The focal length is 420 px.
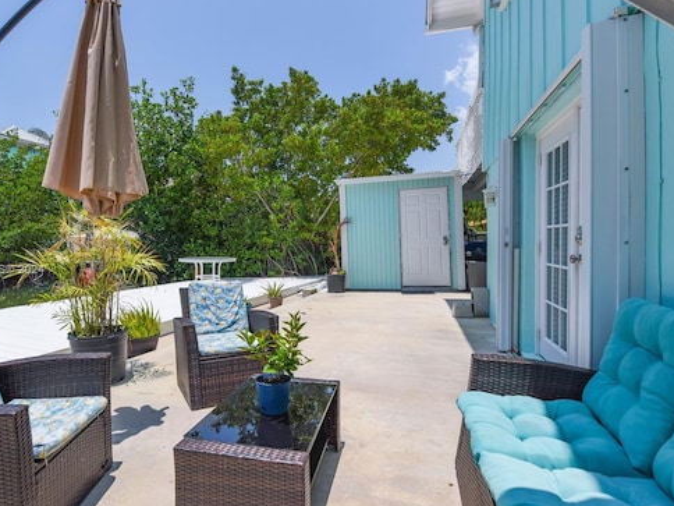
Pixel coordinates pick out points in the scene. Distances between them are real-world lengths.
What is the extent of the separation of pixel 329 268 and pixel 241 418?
11.0 metres

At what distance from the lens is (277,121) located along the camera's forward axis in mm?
14548

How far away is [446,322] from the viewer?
5.87 m

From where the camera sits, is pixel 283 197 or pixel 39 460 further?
pixel 283 197

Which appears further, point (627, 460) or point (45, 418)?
point (45, 418)

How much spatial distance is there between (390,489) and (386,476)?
118 mm

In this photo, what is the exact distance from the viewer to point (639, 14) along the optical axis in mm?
2172

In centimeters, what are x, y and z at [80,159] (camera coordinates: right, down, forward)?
(-157, -57, 249)

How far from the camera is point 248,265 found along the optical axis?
41.6 ft

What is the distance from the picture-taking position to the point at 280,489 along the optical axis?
1.49 m

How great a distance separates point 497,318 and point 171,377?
10.5 feet

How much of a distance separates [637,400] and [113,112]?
2.99 meters

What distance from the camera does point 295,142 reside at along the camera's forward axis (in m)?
11.3

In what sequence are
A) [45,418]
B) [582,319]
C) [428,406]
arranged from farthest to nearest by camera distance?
[428,406], [582,319], [45,418]

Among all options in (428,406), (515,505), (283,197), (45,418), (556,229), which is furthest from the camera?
(283,197)

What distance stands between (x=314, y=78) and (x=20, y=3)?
1243 centimetres

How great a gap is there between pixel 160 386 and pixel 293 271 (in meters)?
9.48

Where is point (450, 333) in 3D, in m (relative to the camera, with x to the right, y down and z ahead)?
(1.37, 1.00, 5.21)

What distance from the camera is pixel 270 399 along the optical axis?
1936mm

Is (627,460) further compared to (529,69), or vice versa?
(529,69)

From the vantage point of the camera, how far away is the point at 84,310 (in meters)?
3.40

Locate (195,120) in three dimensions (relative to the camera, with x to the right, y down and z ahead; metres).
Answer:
(-4.51, -4.18, 13.28)

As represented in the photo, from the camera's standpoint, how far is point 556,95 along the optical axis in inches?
122
